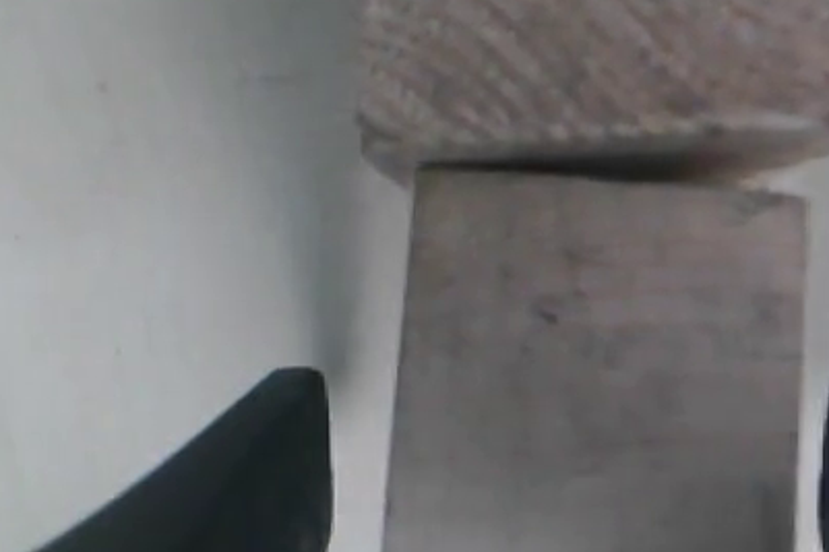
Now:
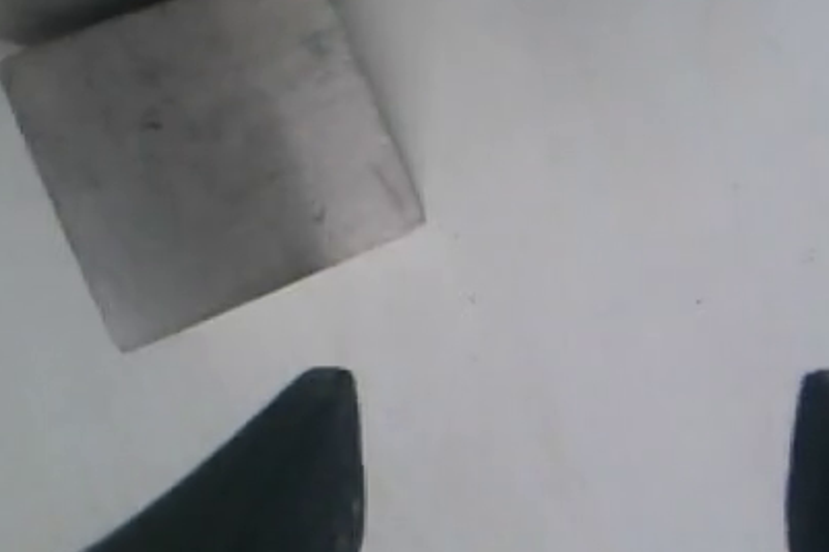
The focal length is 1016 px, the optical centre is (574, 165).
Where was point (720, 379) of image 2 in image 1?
out of view
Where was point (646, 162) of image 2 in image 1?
out of view
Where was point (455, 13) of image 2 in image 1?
out of view
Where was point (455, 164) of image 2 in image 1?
out of view
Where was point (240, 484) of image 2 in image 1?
on the gripper
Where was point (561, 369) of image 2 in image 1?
out of view
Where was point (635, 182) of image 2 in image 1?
out of view
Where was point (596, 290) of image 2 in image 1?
out of view
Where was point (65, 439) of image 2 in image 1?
out of view
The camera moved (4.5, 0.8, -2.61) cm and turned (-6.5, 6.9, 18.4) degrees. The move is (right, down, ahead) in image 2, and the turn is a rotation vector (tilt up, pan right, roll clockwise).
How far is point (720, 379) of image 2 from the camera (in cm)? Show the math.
In image 1: out of view, so can't triangulate
Depth by eye ≈ 16.9 cm
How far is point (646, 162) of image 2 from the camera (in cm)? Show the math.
In image 1: out of view, so can't triangulate
Depth by eye ≈ 16.9 cm
